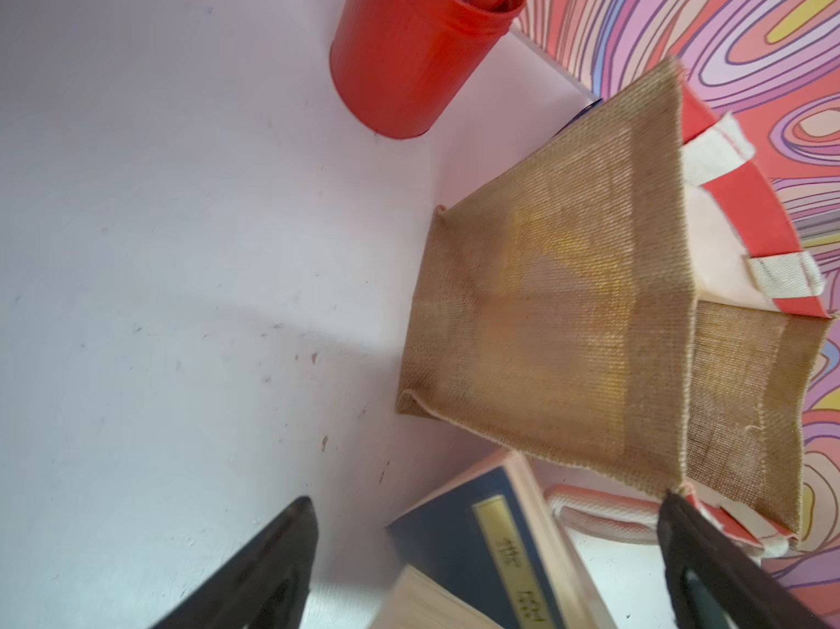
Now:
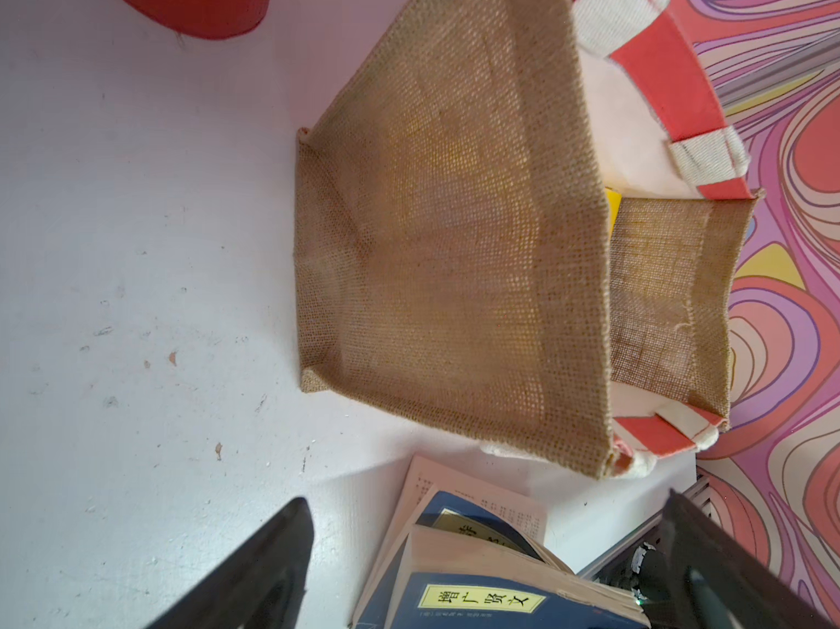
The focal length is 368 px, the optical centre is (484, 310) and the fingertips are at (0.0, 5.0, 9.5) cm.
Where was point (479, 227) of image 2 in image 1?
[583, 295]
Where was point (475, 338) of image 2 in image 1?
[568, 380]
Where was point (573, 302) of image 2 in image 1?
[660, 359]
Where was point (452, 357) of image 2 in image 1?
[544, 394]
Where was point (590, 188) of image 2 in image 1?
[682, 276]
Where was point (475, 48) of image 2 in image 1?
[599, 170]
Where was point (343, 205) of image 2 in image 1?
[465, 265]
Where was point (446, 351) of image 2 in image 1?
[540, 389]
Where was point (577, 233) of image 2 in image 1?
[668, 308]
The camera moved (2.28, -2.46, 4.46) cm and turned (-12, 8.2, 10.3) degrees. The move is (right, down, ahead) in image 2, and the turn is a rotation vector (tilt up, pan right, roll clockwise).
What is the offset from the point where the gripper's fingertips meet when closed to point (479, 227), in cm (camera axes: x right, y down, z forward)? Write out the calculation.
In image 1: (583, 295)
Lens distortion: small
Without the rotation = (583, 295) rotated by (12, -8.2, -10.3) degrees = (520, 205)
Shift in x = 520 − 479 = 41 px
Pixels from centre = 520 − 484 = 36 px
Depth = (focal length × move right − pixels from centre × move ahead) / shift = (368 × 2.28 − 36 × 4.46) / 41 = (839.04 − 160.56) / 41 = 678.48 / 41 = 16.5 cm
Right of the camera ≈ -0.2 cm
Down from the camera ≈ -3.5 cm
Offset = (right, down, depth) − fingertips = (-0.2, -3.5, 16.5) − (0.0, 5.0, 9.5) = (-0.2, -8.5, 7.0) cm
Would the fingertips close on that exact spot? no
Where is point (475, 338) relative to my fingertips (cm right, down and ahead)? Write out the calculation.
In image 1: (568, 380)
Lens distortion: small, but non-square pixels can throw off triangulation
Depth by eye ≈ 15.9 cm
Right of the camera = (x − centre x) × depth / focal length = (475 − 484) × 15.9 / 368 = -0.4 cm
Down from the camera = (y − centre y) × depth / focal length = (338 − 310) × 15.9 / 368 = 1.2 cm
Offset = (right, down, depth) − fingertips = (-0.4, 1.2, 15.9) − (0.0, 5.0, 9.5) = (-0.4, -3.8, 6.4) cm
Would the fingertips close on that exact spot? no
